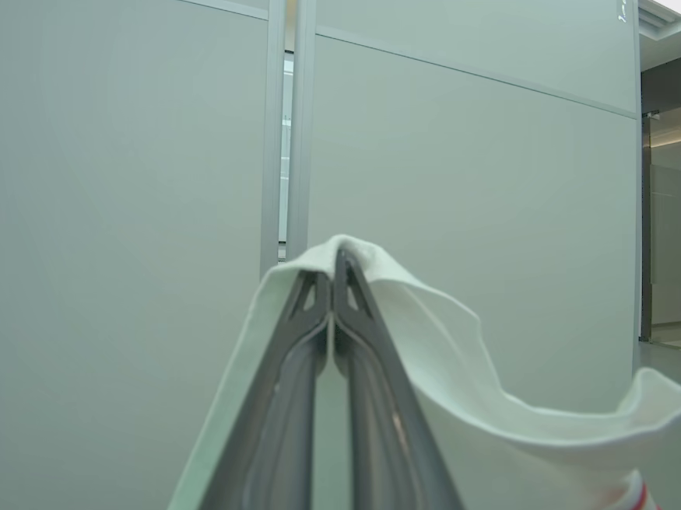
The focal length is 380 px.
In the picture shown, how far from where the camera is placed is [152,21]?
556 mm

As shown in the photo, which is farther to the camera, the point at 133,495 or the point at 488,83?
the point at 488,83

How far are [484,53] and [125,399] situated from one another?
96.8cm

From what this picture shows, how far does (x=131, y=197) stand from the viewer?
21.83 inches

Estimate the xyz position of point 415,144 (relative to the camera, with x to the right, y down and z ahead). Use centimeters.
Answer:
(15.0, -22.4, 76.3)

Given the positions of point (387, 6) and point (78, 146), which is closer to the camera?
point (78, 146)

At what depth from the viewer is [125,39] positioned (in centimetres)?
54.1

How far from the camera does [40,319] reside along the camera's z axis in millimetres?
510

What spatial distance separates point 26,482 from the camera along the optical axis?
0.51m

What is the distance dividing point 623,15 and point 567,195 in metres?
0.57

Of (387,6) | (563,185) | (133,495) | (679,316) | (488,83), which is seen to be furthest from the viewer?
(679,316)

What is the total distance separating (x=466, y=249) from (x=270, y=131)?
1.553 ft

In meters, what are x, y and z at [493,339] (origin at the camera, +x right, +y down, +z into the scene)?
(0.336, 0.184, 0.856)

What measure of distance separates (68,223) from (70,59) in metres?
0.24

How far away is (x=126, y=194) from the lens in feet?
1.81

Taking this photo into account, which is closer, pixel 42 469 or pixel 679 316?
pixel 42 469

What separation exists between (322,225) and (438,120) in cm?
33.9

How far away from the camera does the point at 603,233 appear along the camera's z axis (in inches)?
39.35

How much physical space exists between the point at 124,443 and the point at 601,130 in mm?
1249

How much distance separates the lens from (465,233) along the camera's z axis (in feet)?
2.69

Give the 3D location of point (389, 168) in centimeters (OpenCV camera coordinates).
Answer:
(9.6, -17.1, 74.1)

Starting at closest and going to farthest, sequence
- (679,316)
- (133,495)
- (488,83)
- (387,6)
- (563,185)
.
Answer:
(133,495) < (387,6) < (488,83) < (563,185) < (679,316)

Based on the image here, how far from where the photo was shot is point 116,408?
55.6 centimetres
